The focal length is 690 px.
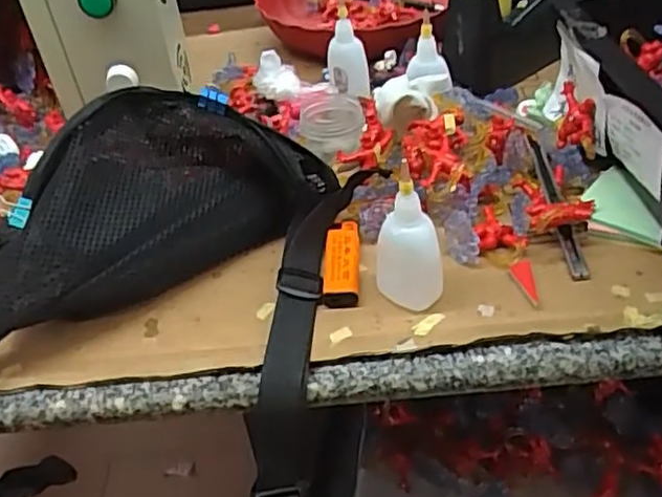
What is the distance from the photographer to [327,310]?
17.83 inches

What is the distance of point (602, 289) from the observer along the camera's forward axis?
44.2 cm

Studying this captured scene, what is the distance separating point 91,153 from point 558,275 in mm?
330

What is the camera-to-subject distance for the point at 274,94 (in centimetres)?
64.7

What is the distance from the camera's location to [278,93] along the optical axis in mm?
645

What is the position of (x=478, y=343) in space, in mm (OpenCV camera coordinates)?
(91, 59, 428)

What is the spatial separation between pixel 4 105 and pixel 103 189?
282mm

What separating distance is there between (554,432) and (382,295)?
26.9cm

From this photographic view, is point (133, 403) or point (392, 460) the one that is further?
point (392, 460)

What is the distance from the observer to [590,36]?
499 millimetres

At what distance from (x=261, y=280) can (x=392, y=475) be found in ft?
0.86

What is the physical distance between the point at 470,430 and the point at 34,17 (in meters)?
0.54

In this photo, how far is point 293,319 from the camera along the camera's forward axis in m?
0.45

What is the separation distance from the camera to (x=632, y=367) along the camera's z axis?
41.6cm

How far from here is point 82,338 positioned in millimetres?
469

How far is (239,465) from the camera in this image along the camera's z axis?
49.75 inches

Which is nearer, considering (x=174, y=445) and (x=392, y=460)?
(x=392, y=460)

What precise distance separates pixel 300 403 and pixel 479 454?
258 mm

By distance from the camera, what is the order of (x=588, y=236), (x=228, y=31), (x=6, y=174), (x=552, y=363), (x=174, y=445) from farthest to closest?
(x=174, y=445)
(x=228, y=31)
(x=6, y=174)
(x=588, y=236)
(x=552, y=363)

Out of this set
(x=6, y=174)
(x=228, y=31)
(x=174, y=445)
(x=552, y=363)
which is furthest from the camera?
(x=174, y=445)

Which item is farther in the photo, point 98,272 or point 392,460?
point 392,460

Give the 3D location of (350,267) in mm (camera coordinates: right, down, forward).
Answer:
(13, 13, 469)

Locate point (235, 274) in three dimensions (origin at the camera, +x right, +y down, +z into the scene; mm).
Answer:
(-69, 18, 498)
